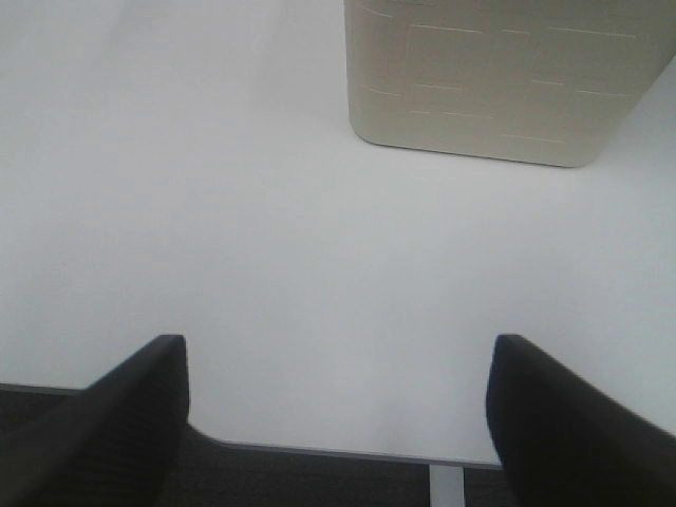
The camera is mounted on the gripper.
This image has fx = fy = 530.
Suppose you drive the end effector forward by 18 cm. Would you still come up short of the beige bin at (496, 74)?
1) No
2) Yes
2
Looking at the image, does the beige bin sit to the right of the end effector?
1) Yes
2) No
1
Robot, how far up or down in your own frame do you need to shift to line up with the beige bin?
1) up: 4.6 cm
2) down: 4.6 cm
1
